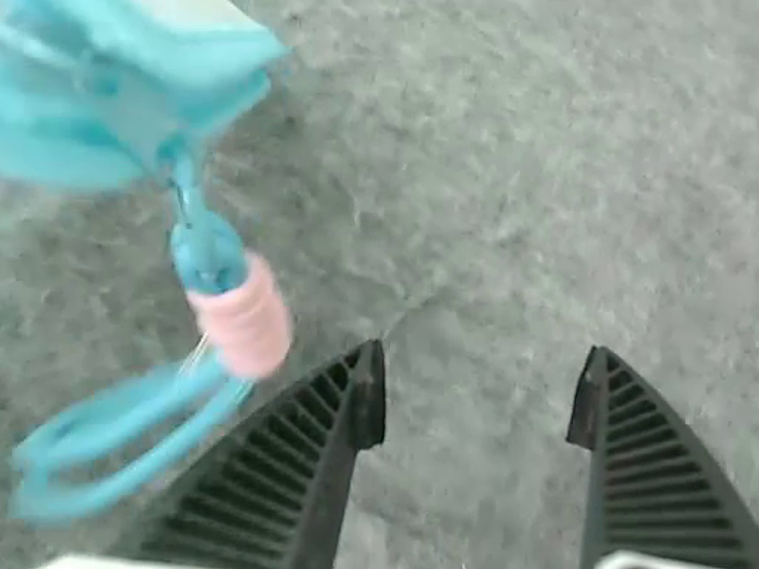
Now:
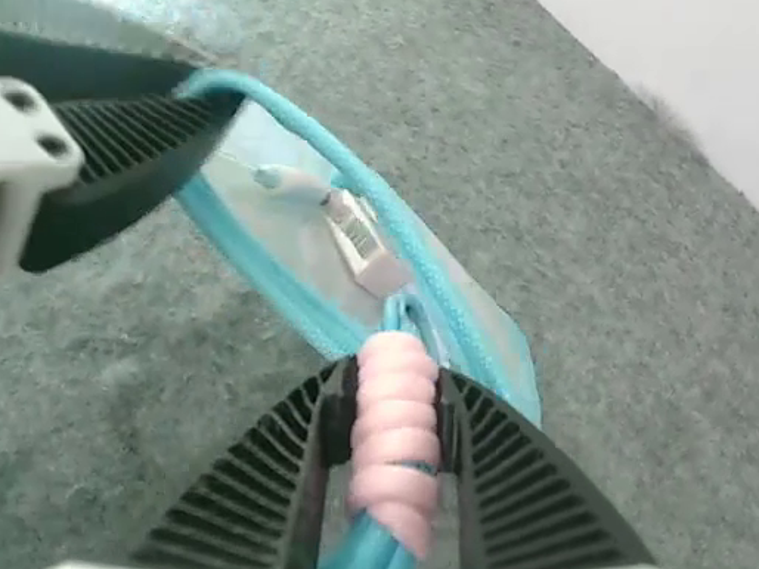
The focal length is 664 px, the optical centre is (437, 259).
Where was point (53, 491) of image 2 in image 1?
out of view
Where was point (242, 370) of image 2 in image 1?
[120, 271]
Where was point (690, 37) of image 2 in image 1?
out of view
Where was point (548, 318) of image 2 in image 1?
[513, 112]
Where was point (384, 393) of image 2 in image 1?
moved
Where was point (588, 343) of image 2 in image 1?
[571, 132]
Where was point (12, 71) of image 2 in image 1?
out of view
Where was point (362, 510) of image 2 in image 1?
moved
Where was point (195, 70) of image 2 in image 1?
out of view
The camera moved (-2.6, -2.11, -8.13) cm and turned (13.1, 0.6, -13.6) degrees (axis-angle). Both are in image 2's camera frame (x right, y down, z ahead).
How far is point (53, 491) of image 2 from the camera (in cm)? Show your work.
Same point in image 1: out of view, so can't triangulate
Depth by eye ≈ 26.3 cm
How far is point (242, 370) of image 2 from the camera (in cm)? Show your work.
Same point in image 1: (120, 271)
Lens distortion: small
Corrected for the turn = (120, 271) rotated by (-13.1, -0.6, 13.6) degrees = (94, 346)
Shift in x = 94 - 242 = -148 px
Pixels from centre = 94 - 437 = -343 px
Depth = (focal length * move right - pixels from centre * move ahead) / shift = (664 * (-2.6) - (-343) * (-8.13)) / (-148) = (-1726.4 - 2788.59) / (-148) = -4514.99 / (-148) = 30.5 cm
